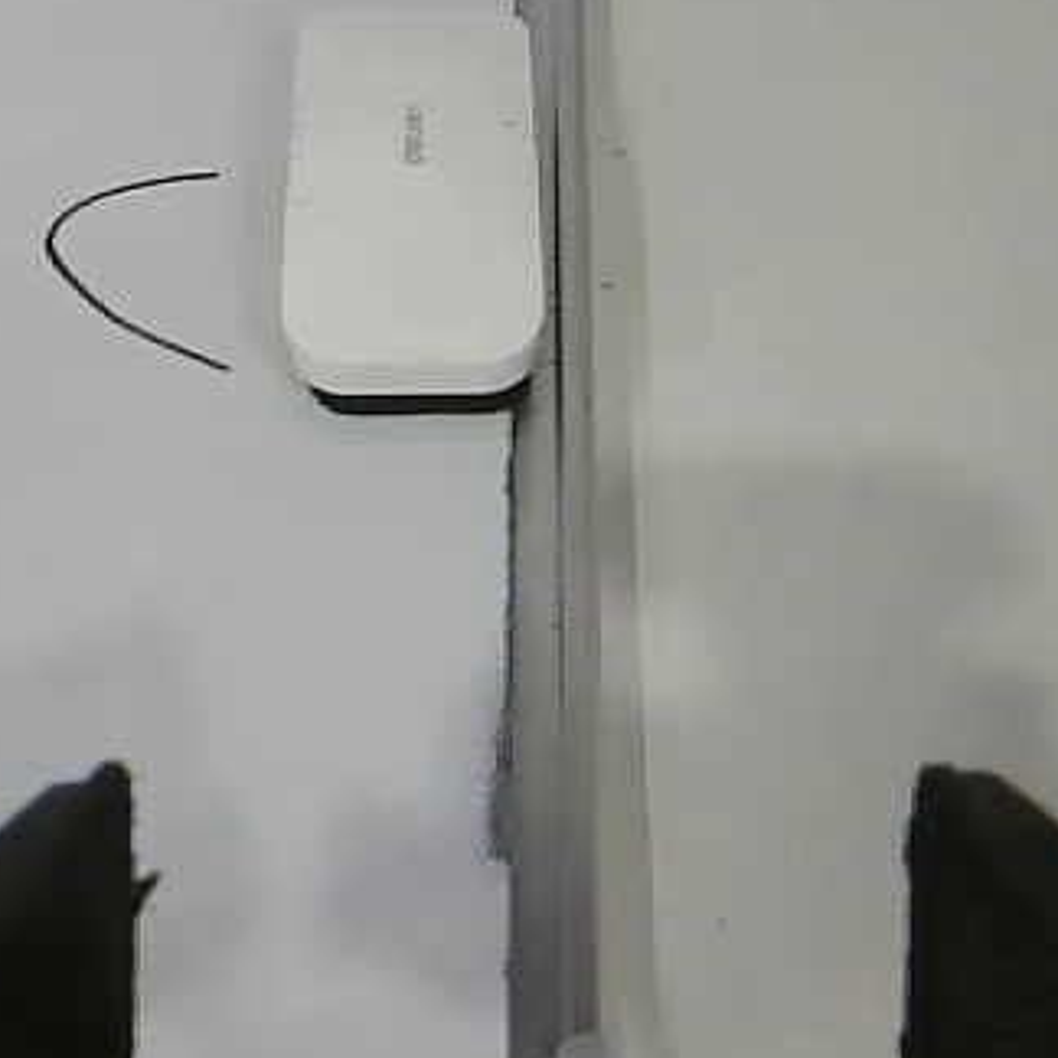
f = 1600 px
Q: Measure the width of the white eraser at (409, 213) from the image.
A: 5.9 cm
